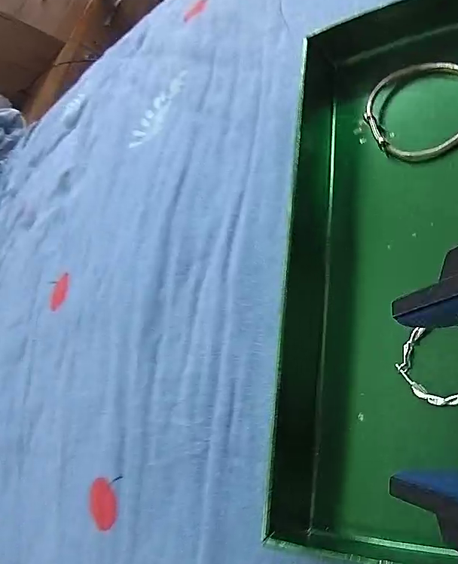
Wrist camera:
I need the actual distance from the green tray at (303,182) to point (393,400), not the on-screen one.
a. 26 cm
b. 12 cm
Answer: b.
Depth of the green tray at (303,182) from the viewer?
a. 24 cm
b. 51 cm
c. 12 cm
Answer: a.
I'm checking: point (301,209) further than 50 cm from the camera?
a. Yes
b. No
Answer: b.
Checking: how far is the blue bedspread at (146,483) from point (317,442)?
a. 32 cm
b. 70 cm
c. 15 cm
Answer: c.
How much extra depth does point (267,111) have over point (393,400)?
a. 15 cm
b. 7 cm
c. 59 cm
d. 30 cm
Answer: a.
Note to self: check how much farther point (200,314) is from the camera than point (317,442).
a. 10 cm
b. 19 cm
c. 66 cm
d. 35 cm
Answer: a.
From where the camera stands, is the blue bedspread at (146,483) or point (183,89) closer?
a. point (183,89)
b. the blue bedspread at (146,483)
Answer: b.
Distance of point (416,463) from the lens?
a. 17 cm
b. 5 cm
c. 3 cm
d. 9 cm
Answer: a.
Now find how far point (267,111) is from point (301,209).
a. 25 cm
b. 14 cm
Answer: b.
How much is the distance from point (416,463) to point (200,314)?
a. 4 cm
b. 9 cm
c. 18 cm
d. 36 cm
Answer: c.
